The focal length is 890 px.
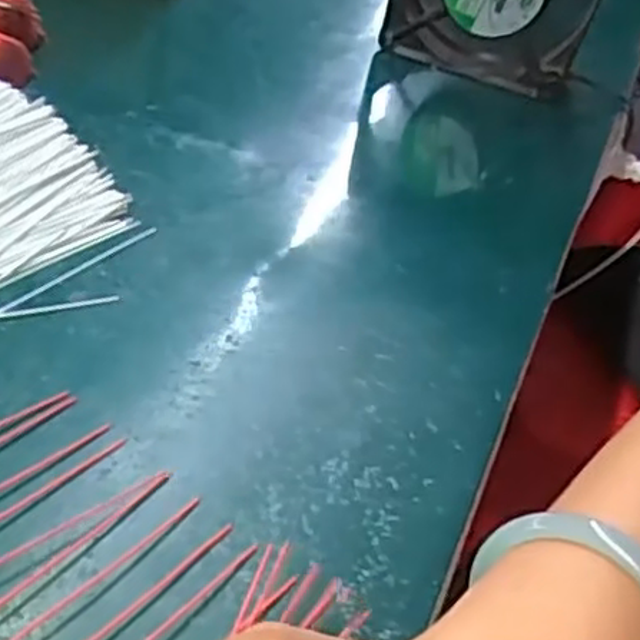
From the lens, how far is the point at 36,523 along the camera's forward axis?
1.030ft

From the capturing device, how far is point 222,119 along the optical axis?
1.700 ft

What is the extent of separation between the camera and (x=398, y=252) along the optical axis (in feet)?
1.527

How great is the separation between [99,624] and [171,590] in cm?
2.7

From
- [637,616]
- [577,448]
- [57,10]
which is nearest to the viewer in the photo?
[637,616]

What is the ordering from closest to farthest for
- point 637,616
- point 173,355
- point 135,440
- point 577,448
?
point 637,616, point 135,440, point 173,355, point 577,448

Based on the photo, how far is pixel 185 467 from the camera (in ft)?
1.121

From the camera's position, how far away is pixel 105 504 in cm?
32.4

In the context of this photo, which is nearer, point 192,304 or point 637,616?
point 637,616

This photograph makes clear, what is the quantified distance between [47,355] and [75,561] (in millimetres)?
101

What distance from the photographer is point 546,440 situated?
0.725 metres

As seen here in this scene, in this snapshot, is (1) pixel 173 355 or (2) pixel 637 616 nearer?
(2) pixel 637 616

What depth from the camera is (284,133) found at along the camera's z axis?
52.8cm

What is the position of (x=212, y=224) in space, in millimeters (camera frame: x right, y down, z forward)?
(-56, -49, 459)

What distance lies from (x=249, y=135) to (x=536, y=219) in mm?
164

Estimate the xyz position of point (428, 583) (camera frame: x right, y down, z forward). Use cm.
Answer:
(3.8, 9.6, 32.9)

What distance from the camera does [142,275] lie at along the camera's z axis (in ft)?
1.380

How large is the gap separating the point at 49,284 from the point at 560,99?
1.171ft

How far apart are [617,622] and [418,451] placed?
11.8 cm

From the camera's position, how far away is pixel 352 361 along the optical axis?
0.404 m

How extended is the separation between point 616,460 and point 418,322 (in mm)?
121

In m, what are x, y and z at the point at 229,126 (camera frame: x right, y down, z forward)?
(-0.053, -0.111, 0.515)

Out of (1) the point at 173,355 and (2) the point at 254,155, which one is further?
(2) the point at 254,155
